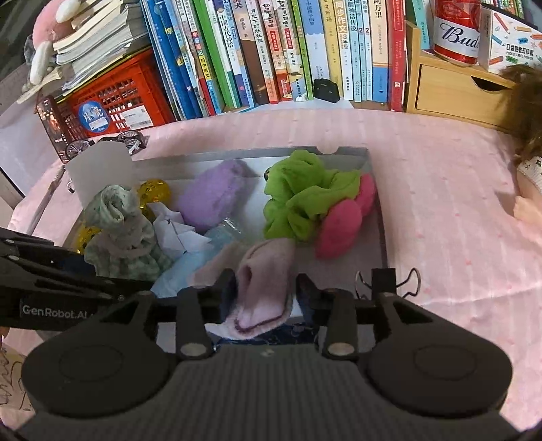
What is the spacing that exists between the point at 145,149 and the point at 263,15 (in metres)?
0.266

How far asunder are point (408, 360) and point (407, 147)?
26.2 cm

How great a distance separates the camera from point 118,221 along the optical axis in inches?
5.80

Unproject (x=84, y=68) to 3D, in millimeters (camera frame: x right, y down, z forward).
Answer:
(-304, -247, 281)

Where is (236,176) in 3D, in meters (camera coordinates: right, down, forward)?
(-0.026, -0.033, 0.207)

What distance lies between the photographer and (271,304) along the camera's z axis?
118mm

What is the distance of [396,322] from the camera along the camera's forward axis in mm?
66

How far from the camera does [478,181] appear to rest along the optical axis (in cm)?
19.8

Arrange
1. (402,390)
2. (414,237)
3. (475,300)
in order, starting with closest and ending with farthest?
(402,390)
(475,300)
(414,237)

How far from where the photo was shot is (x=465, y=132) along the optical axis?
0.248 meters

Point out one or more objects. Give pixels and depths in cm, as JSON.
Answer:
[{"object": "purple plush", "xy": [213, 196], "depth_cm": 18.8}, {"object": "green checked cloth", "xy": [122, 233], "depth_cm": 15.7}, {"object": "binder clip", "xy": [386, 281], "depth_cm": 13.1}, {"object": "green scrunchie", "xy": [305, 193], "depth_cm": 15.7}, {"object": "pale pink sock", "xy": [264, 288], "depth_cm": 12.2}, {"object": "grey tray", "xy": [378, 217], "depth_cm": 16.7}]

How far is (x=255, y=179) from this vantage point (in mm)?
248

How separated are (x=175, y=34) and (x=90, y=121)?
281mm

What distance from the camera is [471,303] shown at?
13.7 cm

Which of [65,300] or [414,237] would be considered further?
[414,237]

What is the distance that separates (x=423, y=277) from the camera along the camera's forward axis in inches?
6.32

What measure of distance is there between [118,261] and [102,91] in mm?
360

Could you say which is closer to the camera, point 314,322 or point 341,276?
point 314,322
